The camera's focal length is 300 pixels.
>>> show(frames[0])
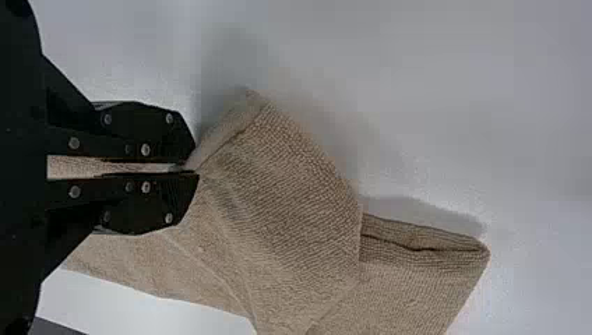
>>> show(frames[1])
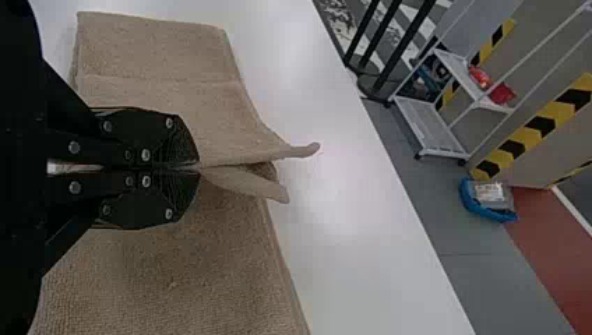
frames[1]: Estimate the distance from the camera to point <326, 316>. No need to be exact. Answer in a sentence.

Its depth is about 25 centimetres.

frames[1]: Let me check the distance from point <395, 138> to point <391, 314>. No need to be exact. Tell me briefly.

Best guess: 186 centimetres.

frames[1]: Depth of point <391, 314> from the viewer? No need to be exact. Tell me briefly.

27 centimetres or so.

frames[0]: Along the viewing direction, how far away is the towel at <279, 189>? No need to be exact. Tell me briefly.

Around 19 centimetres.

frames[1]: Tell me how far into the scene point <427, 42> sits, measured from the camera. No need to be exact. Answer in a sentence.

It's about 257 centimetres away.

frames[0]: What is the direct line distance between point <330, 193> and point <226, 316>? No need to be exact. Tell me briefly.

Close to 22 centimetres.

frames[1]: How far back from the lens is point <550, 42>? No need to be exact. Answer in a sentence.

It's about 166 centimetres away.

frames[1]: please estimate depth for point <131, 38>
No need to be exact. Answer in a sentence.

The depth is 37 centimetres.

